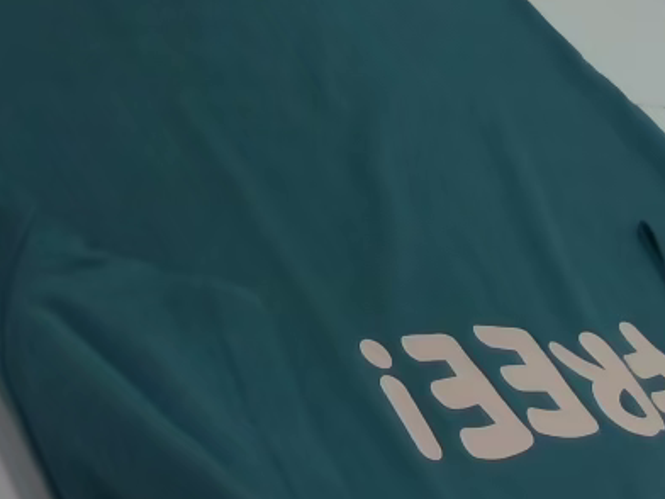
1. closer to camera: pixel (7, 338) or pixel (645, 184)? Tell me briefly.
It's pixel (7, 338).
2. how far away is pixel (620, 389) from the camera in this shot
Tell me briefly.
That's 16.6 inches.
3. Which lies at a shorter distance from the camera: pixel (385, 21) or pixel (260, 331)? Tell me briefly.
Pixel (260, 331) is nearer the lens.
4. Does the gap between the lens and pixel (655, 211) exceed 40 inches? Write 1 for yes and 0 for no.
0
